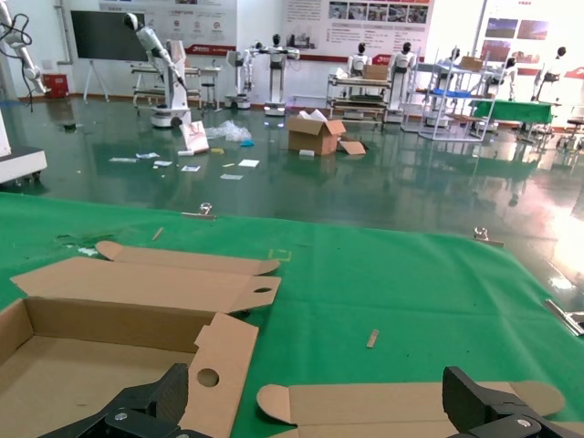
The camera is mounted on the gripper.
[request] Give the pixel coordinates of an empty box. (Use "None" if it's out of view.)
[reply] (83, 366)
[request] The spot at pixel (62, 249) is how far from the camera? I need it in m. Just the number.
[reply] 0.60
[request] How far back from the lens is the spot at pixel (176, 356)? I need it in m. Just the number.
[reply] 0.40
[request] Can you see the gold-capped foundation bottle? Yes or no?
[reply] no
